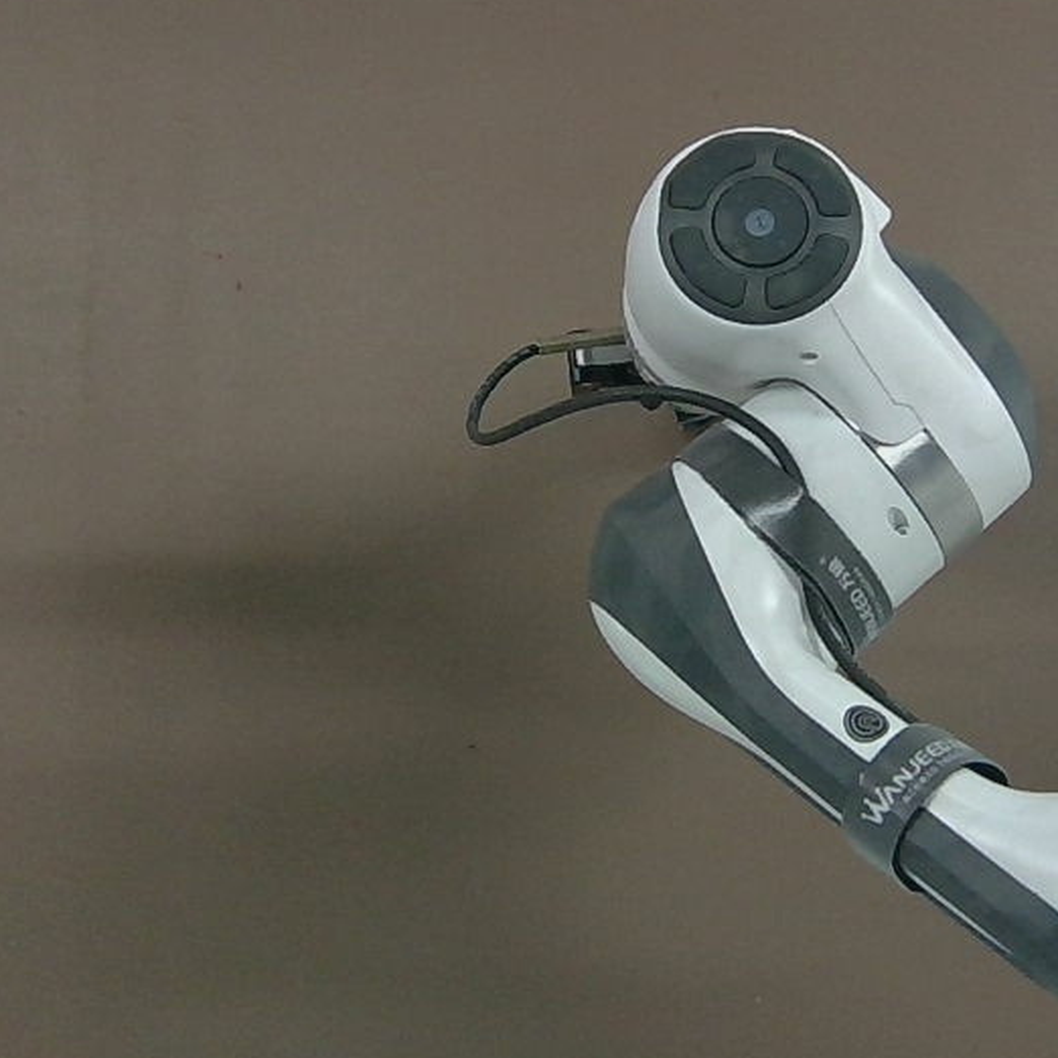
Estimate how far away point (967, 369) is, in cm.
49.4
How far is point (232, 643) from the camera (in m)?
0.842
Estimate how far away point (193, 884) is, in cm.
82.7
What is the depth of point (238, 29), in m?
0.876
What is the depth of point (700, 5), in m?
0.879
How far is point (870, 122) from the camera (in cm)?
87.4
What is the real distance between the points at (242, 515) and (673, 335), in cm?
45.6
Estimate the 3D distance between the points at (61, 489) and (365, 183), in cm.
26.2
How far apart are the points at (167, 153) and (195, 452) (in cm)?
18.9
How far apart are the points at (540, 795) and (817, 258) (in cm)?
48.8
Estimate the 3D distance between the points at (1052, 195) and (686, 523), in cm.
48.1
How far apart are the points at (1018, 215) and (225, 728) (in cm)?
58.0
